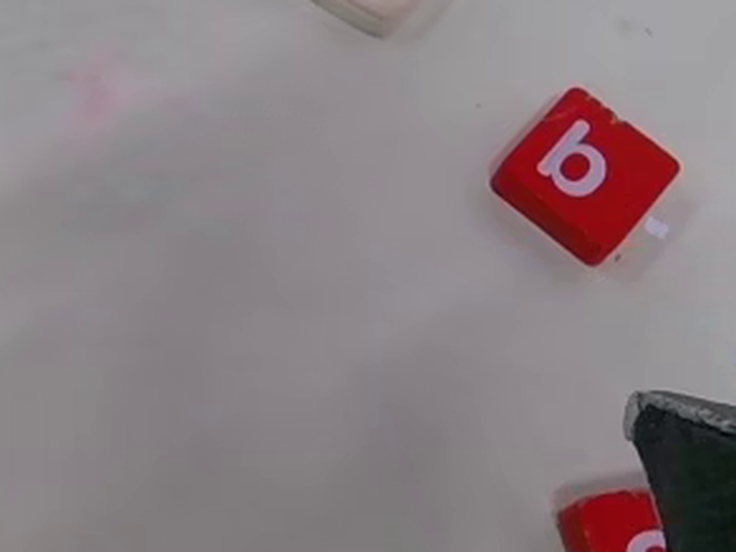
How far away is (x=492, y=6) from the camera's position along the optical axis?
0.804ft

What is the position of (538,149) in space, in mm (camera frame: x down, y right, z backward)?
(-27, 36, -225)

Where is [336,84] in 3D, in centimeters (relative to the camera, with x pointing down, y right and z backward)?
(-4.2, -0.8, -22.7)

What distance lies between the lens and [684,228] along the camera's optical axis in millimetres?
226

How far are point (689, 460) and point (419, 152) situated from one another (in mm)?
135

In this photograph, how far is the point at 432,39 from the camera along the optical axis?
237 mm

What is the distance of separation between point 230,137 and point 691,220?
0.331 feet

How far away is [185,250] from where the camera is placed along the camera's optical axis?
0.200 metres

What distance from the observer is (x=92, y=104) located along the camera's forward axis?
0.691 feet

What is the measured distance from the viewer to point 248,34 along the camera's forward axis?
0.228 meters

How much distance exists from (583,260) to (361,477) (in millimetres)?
69

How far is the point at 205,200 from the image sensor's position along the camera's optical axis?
206 mm

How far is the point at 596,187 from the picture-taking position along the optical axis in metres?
0.223

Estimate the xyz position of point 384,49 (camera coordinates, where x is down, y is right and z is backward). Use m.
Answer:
(-0.051, 0.003, -0.234)

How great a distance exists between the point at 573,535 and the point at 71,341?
0.101 metres

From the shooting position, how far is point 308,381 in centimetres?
19.3
